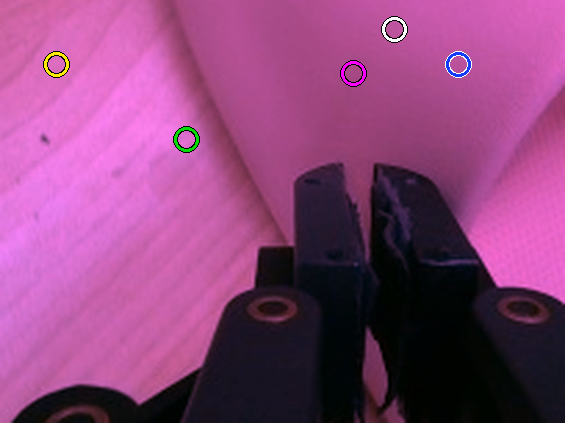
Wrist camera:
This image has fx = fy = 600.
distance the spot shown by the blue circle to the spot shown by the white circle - 0.012 m
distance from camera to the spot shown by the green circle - 0.142 m
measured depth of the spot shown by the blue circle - 0.087 m
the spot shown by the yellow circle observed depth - 0.140 m
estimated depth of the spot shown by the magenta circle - 0.098 m
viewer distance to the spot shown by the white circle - 0.092 m
